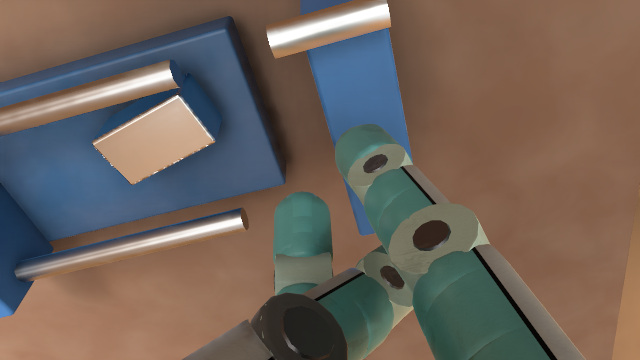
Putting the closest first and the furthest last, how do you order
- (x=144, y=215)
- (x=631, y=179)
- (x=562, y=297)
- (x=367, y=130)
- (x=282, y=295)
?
(x=282, y=295) → (x=367, y=130) → (x=144, y=215) → (x=631, y=179) → (x=562, y=297)

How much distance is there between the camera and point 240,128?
0.237 metres

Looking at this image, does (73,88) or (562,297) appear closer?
(73,88)

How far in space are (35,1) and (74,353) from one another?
0.901ft

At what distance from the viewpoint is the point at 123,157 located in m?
0.214

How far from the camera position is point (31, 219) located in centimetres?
26.4

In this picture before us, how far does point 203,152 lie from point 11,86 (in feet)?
0.312

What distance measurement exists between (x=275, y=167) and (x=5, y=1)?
149 millimetres

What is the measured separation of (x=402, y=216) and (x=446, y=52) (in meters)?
0.171

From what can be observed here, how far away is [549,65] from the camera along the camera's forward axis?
0.811 feet

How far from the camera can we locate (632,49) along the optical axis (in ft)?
0.800

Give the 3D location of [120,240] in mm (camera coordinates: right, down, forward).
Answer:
(-102, 31, 238)

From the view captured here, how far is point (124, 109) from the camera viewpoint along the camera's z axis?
0.736ft

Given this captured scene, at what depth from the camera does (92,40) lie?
0.756 feet

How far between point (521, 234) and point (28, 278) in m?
0.298

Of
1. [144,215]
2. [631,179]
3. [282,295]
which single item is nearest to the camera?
[282,295]

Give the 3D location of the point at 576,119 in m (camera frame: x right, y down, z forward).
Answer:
(0.147, -0.035, 0.267)

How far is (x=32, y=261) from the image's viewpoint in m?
0.244

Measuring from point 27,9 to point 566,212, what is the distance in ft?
1.079

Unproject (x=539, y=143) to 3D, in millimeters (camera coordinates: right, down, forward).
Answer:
(130, -22, 275)

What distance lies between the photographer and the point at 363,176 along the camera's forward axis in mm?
114

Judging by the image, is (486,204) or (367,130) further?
(486,204)

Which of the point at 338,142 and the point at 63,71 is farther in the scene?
the point at 63,71
